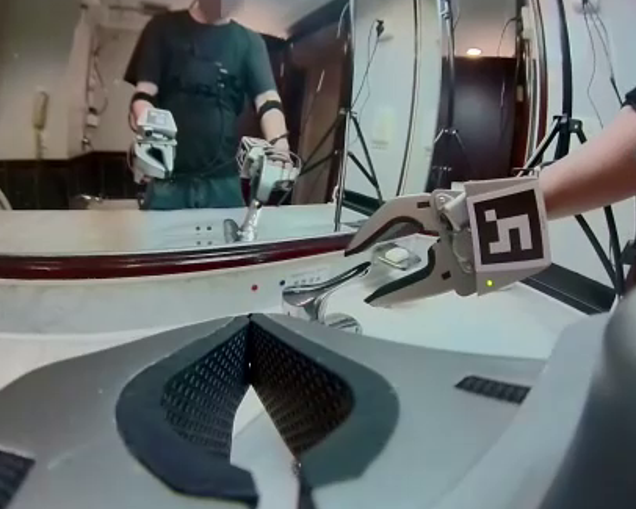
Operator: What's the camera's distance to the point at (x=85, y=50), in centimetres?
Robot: about 61.7 centimetres
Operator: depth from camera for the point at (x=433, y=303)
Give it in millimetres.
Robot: about 558 millimetres
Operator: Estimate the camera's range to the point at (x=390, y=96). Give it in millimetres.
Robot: about 901 millimetres
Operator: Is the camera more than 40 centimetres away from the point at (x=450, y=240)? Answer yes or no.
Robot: no
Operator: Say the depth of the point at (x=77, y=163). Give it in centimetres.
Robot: about 103.7 centimetres
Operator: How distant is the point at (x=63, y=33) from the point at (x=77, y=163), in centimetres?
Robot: about 94.8 centimetres
